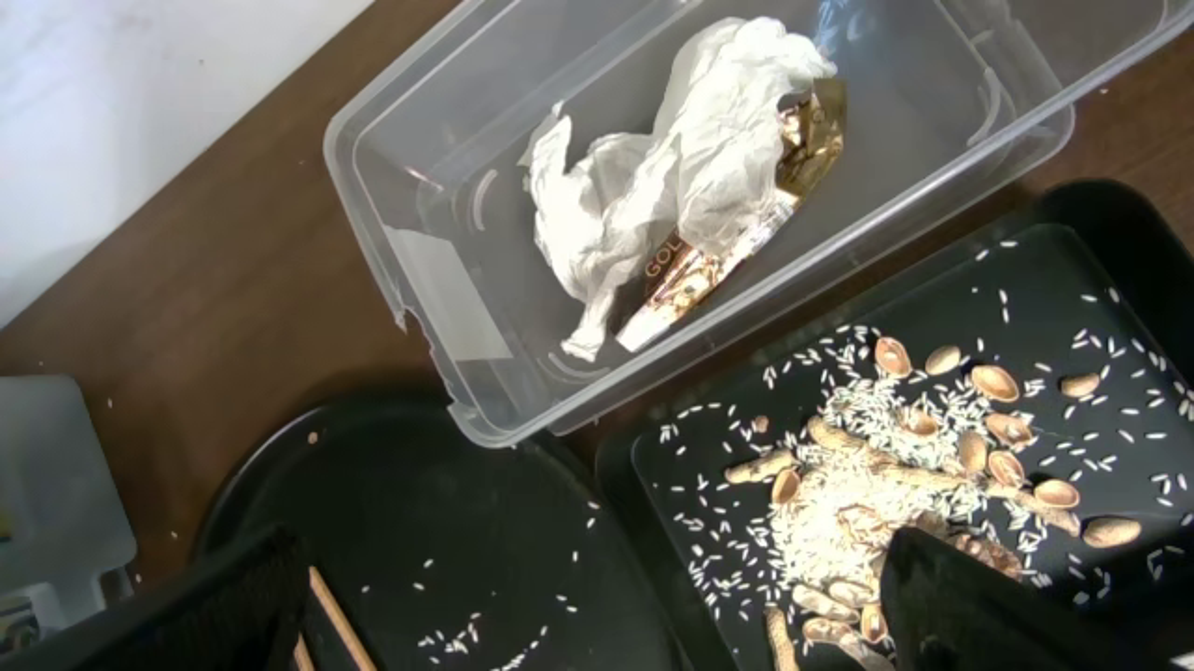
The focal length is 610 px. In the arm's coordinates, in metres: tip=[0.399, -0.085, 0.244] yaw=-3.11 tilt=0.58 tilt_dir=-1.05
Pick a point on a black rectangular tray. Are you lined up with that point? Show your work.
Black rectangular tray: pixel (1088, 245)
Spot straight below the gripper: (728, 432)
Error right in the image ~ 0.168 m
Error up in the image ~ 0.092 m
Image right, in the arm's axes = (cos(yaw), sin(yaw)) = (cos(-3.11), sin(-3.11)) = (-1.000, -0.032)
Image up, in the arm's axes = (-sin(yaw), cos(yaw)) = (0.032, -1.000)
Move = error right * image right + error up * image up = 0.168 * (-1.000, -0.032) + 0.092 * (0.032, -1.000) = (-0.165, -0.097) m
New position = tip + move = (0.399, -0.085) + (-0.165, -0.097) = (0.234, -0.182) m
Length of the move = sqrt((-0.165)**2 + (-0.097)**2) = 0.191 m
Lined up (within 0.02 m)? 0.191 >= 0.02, so no
